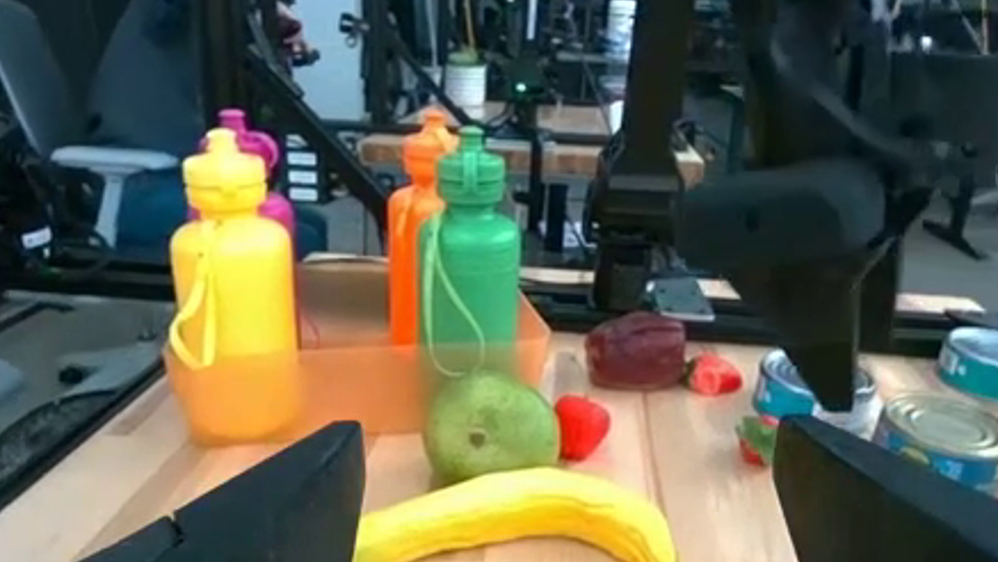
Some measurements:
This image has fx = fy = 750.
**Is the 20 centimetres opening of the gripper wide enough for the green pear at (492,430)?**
Yes.

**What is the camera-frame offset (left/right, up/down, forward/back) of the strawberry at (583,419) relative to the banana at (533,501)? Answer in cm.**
3 centimetres right / 3 centimetres up / 9 centimetres forward.

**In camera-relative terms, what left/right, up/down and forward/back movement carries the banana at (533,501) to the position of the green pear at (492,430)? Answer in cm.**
2 centimetres left / 3 centimetres up / 2 centimetres forward.

